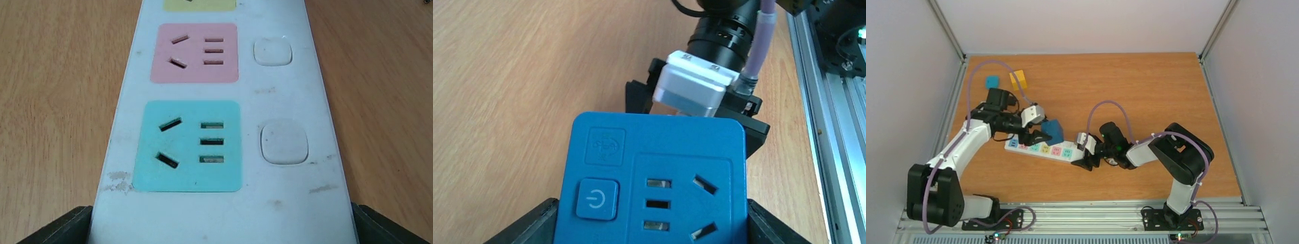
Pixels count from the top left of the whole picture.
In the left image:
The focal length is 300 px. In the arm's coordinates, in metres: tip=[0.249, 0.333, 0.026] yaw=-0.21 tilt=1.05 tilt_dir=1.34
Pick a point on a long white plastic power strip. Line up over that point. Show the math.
Long white plastic power strip: pixel (281, 90)
Going straight down, the gripper lands at: (220, 223)
Offset right in the image ≈ 0.023 m
Offset up in the image ≈ 0.046 m
Image right, in the arm's axes = (cos(yaw), sin(yaw)) = (cos(-0.21), sin(-0.21)) = (0.978, -0.208)
Image up, in the arm's axes = (-sin(yaw), cos(yaw)) = (0.208, 0.978)
Move = offset right · image right + offset up · image up = 0.023 · (0.978, -0.208) + 0.046 · (0.208, 0.978) = (0.032, 0.040) m
Target = tip + move = (0.249, 0.333) + (0.032, 0.040) = (0.281, 0.373) m
Length of the move = √(0.032² + 0.040²) = 0.051 m
Lined up before moving (within 0.02 m)? 0.051 ≥ 0.02, so no
